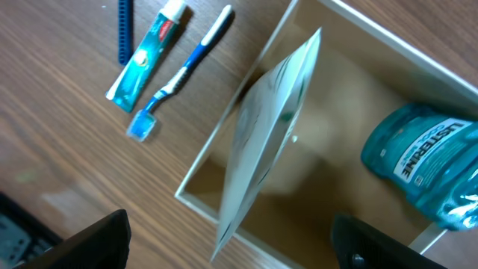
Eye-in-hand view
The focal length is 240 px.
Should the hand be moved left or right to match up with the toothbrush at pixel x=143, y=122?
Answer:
left
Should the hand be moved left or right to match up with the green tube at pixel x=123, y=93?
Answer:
left
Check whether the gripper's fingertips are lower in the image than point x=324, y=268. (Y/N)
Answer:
N
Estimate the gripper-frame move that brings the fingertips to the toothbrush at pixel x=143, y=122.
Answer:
left: 0.113 meters; down: 0.037 meters; forward: 0.196 meters
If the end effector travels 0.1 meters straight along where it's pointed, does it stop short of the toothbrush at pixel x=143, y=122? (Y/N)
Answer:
Y
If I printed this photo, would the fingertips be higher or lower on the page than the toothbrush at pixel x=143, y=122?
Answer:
lower
